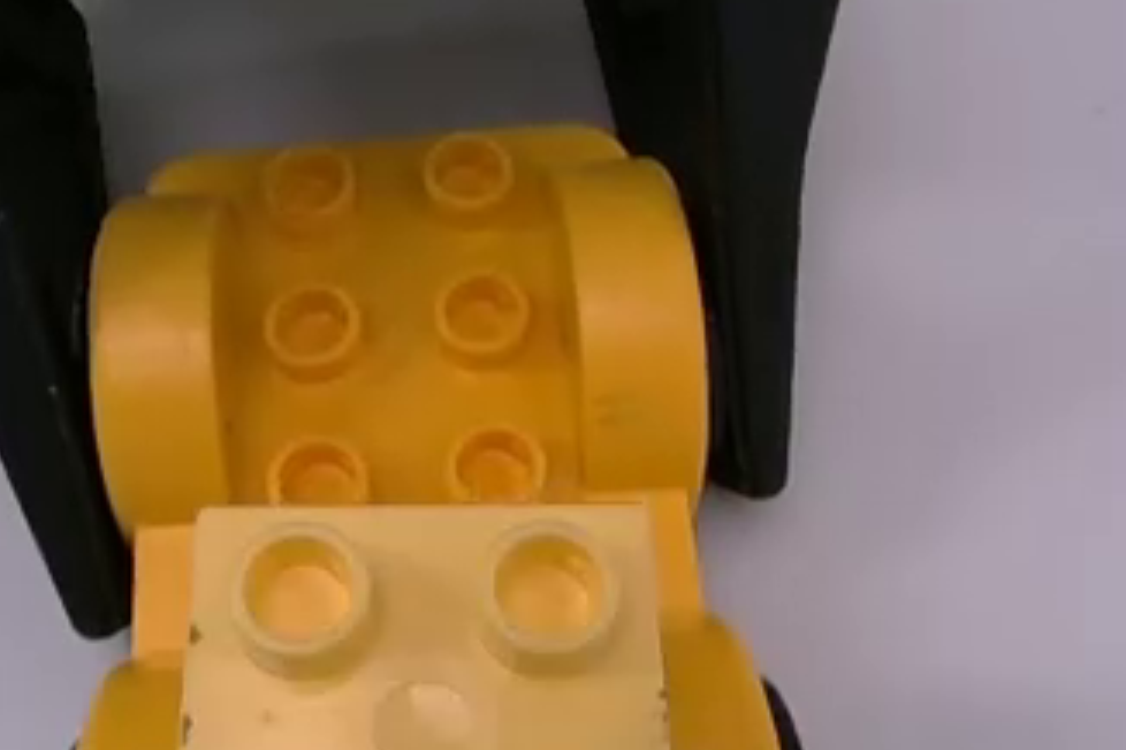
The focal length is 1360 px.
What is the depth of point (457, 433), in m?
0.12
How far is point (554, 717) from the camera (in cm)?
8.8
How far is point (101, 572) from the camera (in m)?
0.13
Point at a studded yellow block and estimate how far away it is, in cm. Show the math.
Location: (409, 319)
Opposite edges: (91, 343), (698, 309)
Size in the image = √((698 - 91)² + (343 - 309)²) = 608 px
Real size ≈ 5.4 cm
Depth = focal length × real size / size in the image = 1360 × 5.4 / 608 = 12.1 cm
